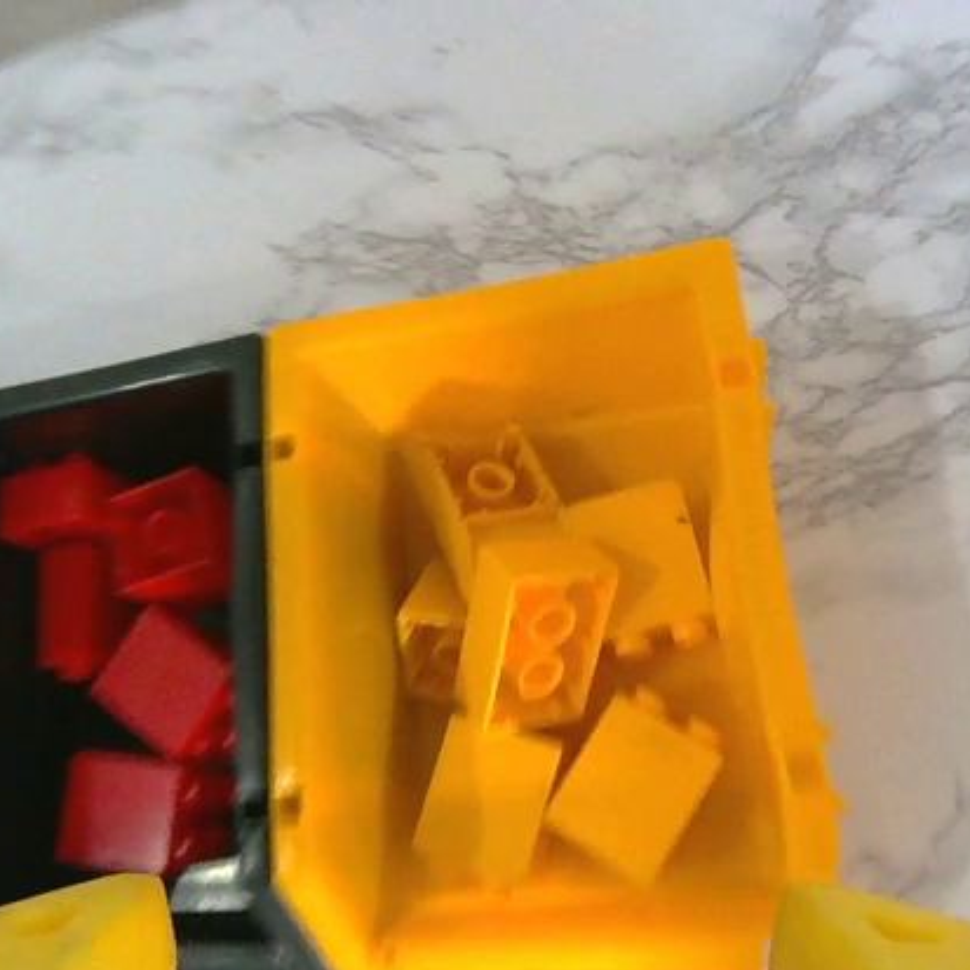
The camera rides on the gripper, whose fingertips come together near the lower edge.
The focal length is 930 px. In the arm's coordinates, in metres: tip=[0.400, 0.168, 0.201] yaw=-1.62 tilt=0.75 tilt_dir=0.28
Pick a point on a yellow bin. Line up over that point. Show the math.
Yellow bin: at (562, 959)
Going straight down, the gripper lands at: (646, 869)
Error right in the picture ≈ -0.020 m
Error up in the picture ≈ -0.020 m
Picture right, in the arm's axes = (cos(yaw), sin(yaw)) = (cos(-1.62), sin(-1.62)) = (-0.049, -0.999)
Picture up, in the arm's axes = (-sin(yaw), cos(yaw)) = (0.999, -0.049)
Move = error right × picture right + error up × picture up = -0.020 × (-0.049, -0.999) + (-0.020) × (0.999, -0.049) = (-0.019, 0.021) m
New position = tip + move = (0.400, 0.168) + (-0.019, 0.021) = (0.381, 0.189) m
Distance to move = √((-0.019)² + 0.021²) = 0.028 m
Lined up before moving (within 0.02 m)? 0.028 ≥ 0.02, so no
